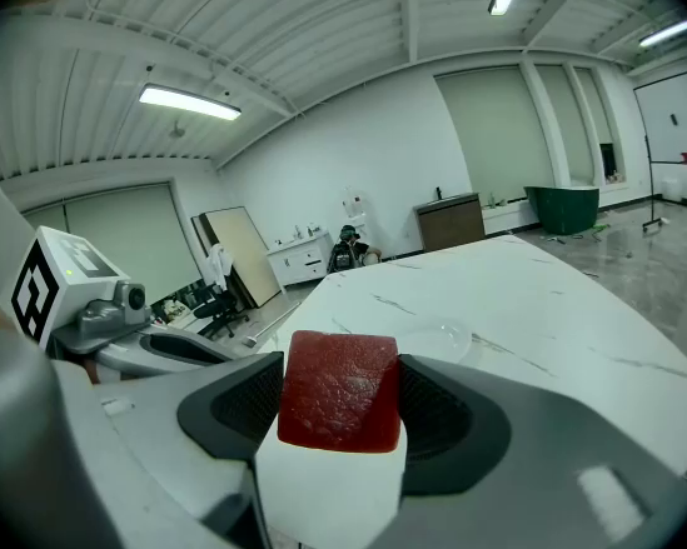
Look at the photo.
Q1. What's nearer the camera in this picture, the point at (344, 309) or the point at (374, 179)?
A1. The point at (344, 309).

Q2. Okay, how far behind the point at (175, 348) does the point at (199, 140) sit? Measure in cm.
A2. Looks like 211cm.

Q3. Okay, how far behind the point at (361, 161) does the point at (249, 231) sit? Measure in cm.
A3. 83cm more distance.

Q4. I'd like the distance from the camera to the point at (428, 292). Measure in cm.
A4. It's about 41cm away.

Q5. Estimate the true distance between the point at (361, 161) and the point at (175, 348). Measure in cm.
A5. About 298cm, straight-line.

